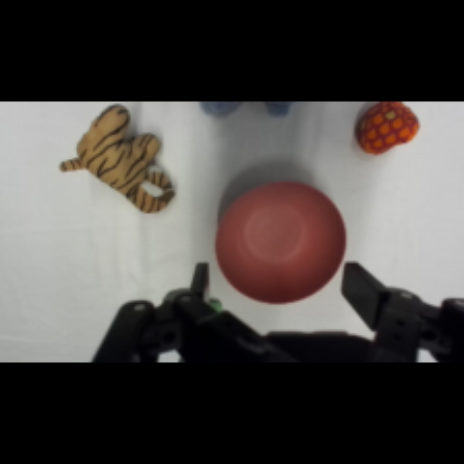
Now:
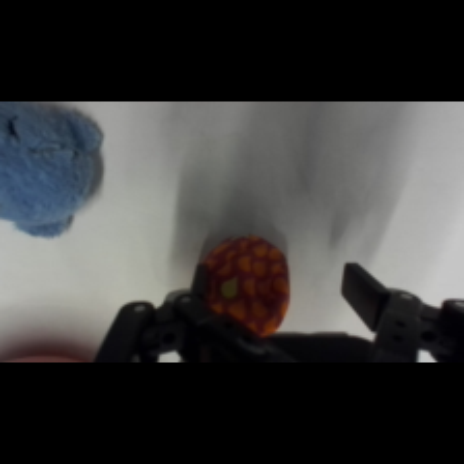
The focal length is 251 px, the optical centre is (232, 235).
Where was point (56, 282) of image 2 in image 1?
[277, 146]
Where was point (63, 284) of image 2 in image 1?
[280, 147]
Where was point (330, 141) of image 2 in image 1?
out of view
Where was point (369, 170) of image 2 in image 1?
out of view
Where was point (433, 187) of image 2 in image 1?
out of view
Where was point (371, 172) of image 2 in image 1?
out of view
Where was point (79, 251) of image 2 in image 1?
[290, 126]
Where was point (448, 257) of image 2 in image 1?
out of view
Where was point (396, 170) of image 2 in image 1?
out of view
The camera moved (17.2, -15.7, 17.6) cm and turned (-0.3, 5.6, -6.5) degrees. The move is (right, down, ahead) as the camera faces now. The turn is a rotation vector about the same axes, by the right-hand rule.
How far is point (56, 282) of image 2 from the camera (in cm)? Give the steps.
Same point in image 1: (277, 146)
Lens distortion: small
With the camera's turn undone = (277, 146) rotated by (0.3, -5.6, 6.5) degrees = (262, 150)
Shift in x = 262 - 56 = 206 px
Pixels from centre = 262 - 232 = 30 px
Depth = (focal length * move right - pixels from centre * move ahead) / shift = (251 * 17.2 - 30 * 17.6) / 206 = (4317.2 - 528) / 206 = 3789.2 / 206 = 18.4 cm
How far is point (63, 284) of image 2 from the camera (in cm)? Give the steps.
Same point in image 1: (280, 147)
Lens distortion: small
With the camera's turn undone = (280, 147) rotated by (0.3, -5.6, 6.5) degrees = (265, 151)
Shift in x = 265 - 63 = 202 px
Pixels from centre = 265 - 232 = 33 px
Depth = (focal length * move right - pixels from centre * move ahead) / shift = (251 * 17.2 - 33 * 17.6) / 202 = (4317.2 - 580.8) / 202 = 3736.4 / 202 = 18.5 cm
